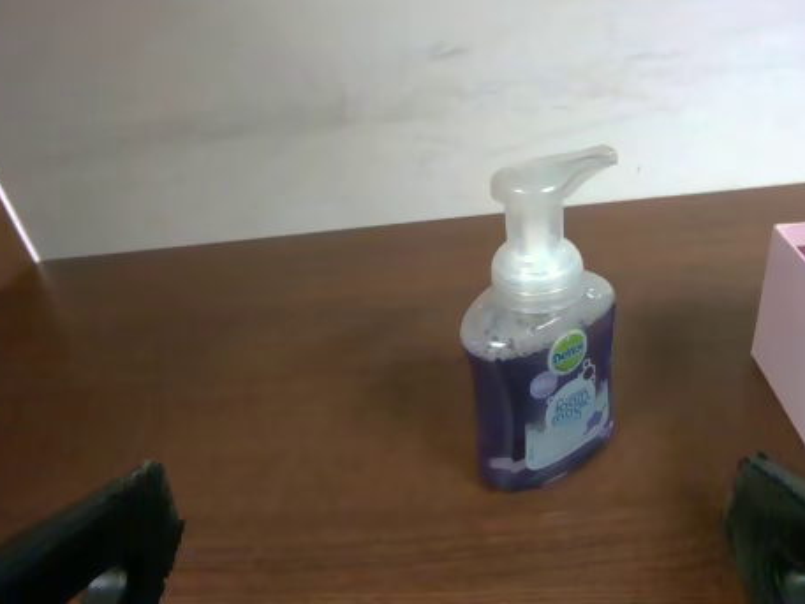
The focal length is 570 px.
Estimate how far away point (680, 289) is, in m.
0.453
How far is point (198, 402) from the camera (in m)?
0.406
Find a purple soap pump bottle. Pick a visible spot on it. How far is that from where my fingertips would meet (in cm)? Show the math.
Where the fingertips would meet: pixel (450, 490), depth ~ 9.5 cm
Purple soap pump bottle: pixel (538, 321), depth ~ 25.5 cm
Forward = object depth - fingertip depth = 25.5 - 9.5 = 16.0 cm
Right of the fingertips ~ 3.7 cm
Down from the fingertips ~ -1.9 cm
Distance = sqrt(forward**2 + right**2 + down**2) = sqrt(16.0**2 + 3.7**2 + (-1.9)**2) = 16.5 cm
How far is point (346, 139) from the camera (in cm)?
59.9
